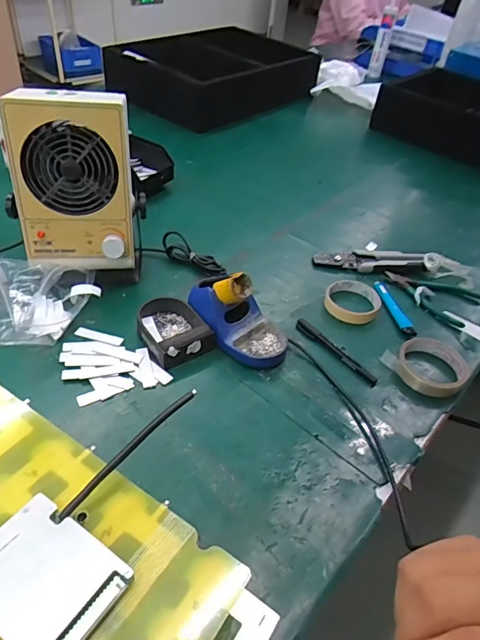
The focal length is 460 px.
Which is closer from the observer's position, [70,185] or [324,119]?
[70,185]

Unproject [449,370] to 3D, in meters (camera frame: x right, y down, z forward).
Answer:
(0.279, 0.068, 0.608)

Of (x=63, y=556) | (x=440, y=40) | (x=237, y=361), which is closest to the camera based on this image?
(x=63, y=556)

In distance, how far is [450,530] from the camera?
132.0cm

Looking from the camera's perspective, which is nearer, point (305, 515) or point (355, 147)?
point (305, 515)

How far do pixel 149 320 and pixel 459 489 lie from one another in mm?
1150

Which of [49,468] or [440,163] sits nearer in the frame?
[49,468]

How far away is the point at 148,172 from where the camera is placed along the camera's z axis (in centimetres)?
87.7

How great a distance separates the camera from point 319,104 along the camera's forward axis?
51.06 inches

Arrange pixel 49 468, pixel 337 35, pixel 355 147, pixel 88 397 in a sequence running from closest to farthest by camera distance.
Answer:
pixel 49 468 < pixel 88 397 < pixel 355 147 < pixel 337 35

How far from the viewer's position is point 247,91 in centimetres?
108.2

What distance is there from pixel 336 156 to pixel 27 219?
0.77 metres

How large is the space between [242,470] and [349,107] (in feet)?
3.81

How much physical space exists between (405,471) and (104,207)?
0.48 m

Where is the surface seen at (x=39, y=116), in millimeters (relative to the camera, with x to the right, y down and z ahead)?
(-231, -236, 526)

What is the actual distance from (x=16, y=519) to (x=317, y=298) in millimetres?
511

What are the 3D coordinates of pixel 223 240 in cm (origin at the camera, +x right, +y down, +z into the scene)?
(-2.9, -13.9, 79.3)

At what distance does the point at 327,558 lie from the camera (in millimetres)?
415

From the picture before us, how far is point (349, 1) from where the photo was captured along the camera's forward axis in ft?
5.87

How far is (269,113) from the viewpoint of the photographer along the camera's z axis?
1.23 metres

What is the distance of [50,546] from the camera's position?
26.0 centimetres

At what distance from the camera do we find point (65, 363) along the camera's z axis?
1.816 feet

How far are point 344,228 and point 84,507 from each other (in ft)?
2.27
